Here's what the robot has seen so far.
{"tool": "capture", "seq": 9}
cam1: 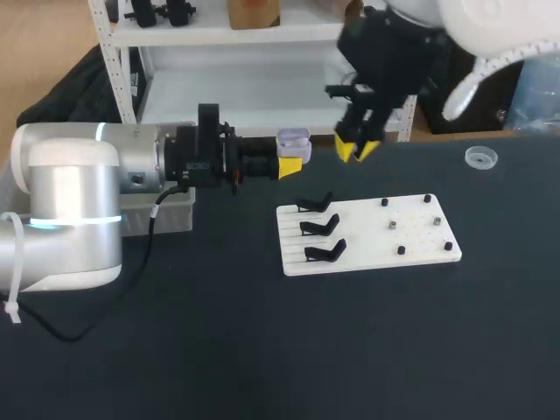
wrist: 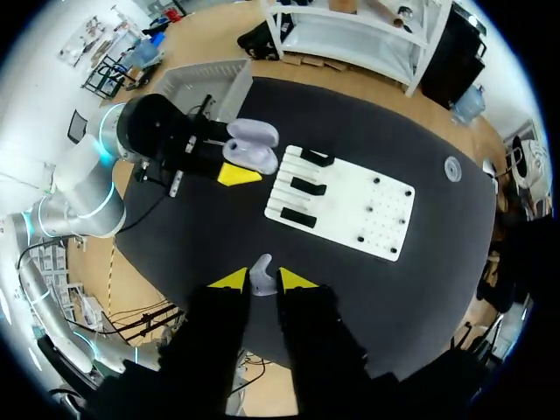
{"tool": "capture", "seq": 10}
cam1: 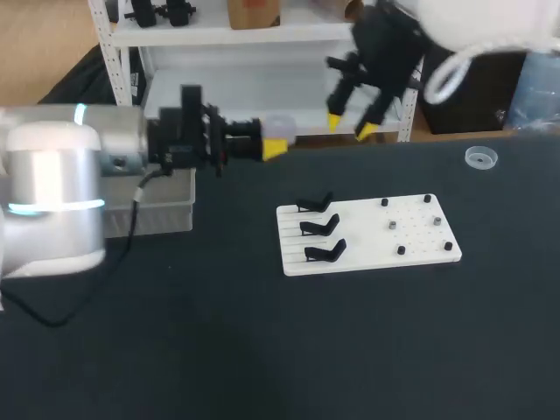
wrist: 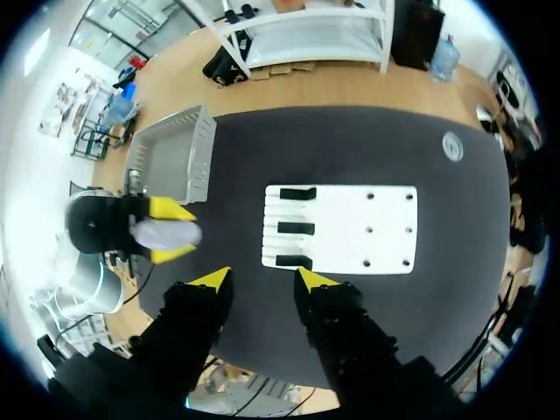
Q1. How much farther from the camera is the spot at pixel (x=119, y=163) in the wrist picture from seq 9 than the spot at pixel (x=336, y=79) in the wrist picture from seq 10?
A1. 0.383m.

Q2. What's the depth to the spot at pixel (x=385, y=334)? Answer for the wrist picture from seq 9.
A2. 0.285m.

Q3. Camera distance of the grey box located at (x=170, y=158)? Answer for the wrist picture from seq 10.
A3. 0.496m.

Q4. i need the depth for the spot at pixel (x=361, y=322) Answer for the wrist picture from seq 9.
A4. 0.306m.

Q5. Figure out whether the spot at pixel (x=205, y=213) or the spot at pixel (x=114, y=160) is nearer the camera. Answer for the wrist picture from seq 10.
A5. The spot at pixel (x=205, y=213).

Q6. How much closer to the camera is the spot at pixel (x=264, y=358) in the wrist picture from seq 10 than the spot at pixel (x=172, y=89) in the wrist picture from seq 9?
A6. 0.156m.

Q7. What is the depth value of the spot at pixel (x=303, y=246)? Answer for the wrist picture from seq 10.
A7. 0.329m.

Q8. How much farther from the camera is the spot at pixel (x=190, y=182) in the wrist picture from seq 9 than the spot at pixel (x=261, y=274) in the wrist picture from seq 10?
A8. 0.075m.

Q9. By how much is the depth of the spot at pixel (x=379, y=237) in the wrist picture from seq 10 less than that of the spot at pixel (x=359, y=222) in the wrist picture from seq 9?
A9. 0.048m.

